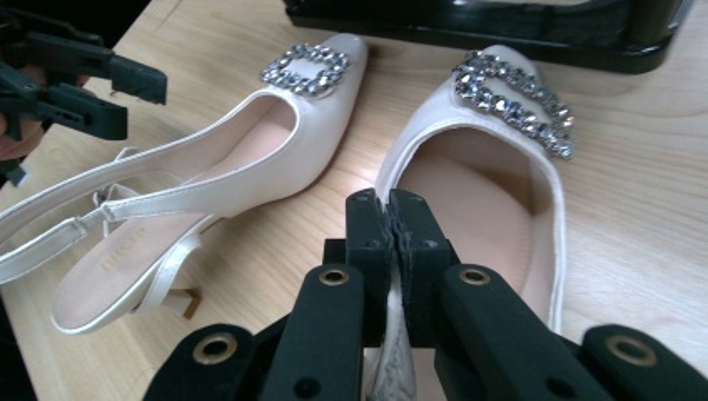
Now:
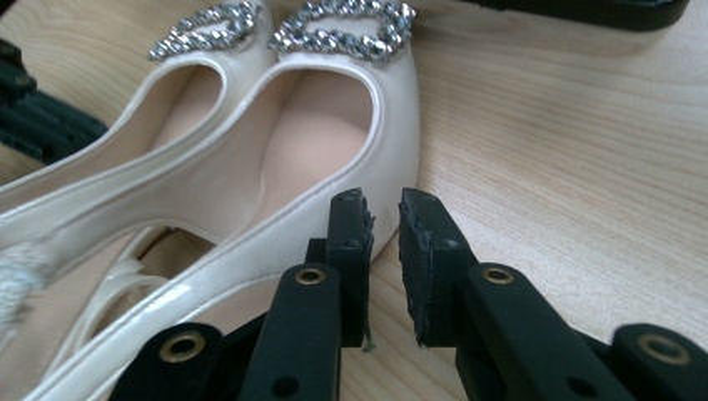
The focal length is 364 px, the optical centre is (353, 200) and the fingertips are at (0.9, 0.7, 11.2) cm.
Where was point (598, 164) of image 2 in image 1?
[598, 185]
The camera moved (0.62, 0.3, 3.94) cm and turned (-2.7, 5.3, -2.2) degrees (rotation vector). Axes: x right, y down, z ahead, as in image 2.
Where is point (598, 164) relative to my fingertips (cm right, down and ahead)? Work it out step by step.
In image 1: (598, 185)
Lens distortion: small
Corrected for the turn = (598, 185) rotated by (2.7, -5.3, 2.2) degrees = (553, 177)
Shift in x = 553 - 598 = -45 px
Pixels from centre = 553 - 353 = 200 px
Depth = (focal length × move right - pixels from centre × move ahead) / shift = (364 × 0.62 - 200 × 3.94) / (-45) = (225.68 - 788) / (-45) = -562.32 / (-45) = 12.5 cm
Right of the camera = (x - centre x) × depth / focal length = (598 - 353) × 12.5 / 364 = 8.4 cm
Down from the camera = (y - centre y) × depth / focal length = (164 - 200) × 12.5 / 364 = -1.2 cm
From the fingertips = (right, down, depth) - fingertips = (8.4, -1.2, 12.5) - (0.9, 0.7, 11.2) = (7.5, -1.9, 1.3) cm
Is that point where the fingertips would close? no
